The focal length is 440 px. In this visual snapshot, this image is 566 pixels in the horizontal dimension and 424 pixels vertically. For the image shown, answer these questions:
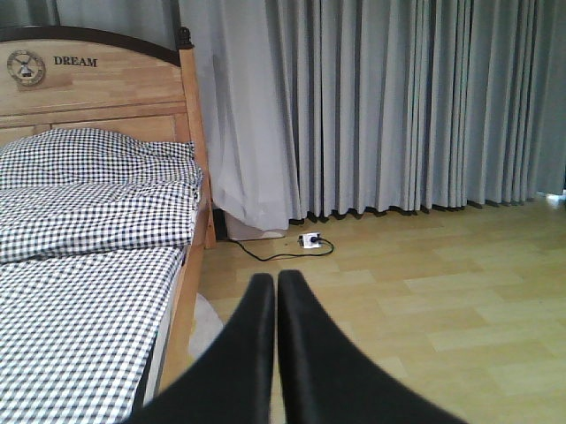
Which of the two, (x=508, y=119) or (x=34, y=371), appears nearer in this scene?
(x=34, y=371)

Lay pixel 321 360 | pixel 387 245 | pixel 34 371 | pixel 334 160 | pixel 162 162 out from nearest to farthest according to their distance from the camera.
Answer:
pixel 321 360 < pixel 34 371 < pixel 162 162 < pixel 387 245 < pixel 334 160

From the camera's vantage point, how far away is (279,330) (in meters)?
0.104

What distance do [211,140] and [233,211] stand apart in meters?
0.389

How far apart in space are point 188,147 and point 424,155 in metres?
1.352

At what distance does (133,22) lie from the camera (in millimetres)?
2135

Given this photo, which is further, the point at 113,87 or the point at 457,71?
the point at 457,71

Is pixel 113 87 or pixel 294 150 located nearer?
pixel 113 87

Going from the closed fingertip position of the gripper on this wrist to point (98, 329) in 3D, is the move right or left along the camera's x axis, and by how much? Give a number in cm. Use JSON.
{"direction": "left", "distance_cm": 37.7}

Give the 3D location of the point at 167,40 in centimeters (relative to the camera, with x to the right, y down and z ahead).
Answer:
(-53.0, -76.3, 218.9)

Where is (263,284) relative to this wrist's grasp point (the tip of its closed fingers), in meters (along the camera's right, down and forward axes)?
(-0.003, -0.008, -0.012)

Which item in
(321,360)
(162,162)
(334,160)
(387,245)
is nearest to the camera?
(321,360)

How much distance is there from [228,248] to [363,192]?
2.866 feet

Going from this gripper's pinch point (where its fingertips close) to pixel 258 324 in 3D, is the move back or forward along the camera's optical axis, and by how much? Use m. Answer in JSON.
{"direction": "back", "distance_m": 0.032}

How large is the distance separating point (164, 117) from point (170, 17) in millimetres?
493

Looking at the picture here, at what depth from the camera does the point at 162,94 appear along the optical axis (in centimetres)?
212.5

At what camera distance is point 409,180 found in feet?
8.473

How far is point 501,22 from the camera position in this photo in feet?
7.839

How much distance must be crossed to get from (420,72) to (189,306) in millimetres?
1803

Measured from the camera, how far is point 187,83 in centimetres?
210.8

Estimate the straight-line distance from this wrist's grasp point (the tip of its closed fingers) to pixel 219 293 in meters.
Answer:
1.898

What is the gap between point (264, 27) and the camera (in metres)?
2.194

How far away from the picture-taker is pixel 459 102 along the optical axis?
2482 mm

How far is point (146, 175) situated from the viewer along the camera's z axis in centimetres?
191.0

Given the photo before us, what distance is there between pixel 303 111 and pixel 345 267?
87.7 centimetres

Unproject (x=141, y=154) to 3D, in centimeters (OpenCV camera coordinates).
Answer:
(-62.1, -18.5, 204.9)

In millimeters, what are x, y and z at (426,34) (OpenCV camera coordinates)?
(815, -852, 2371)
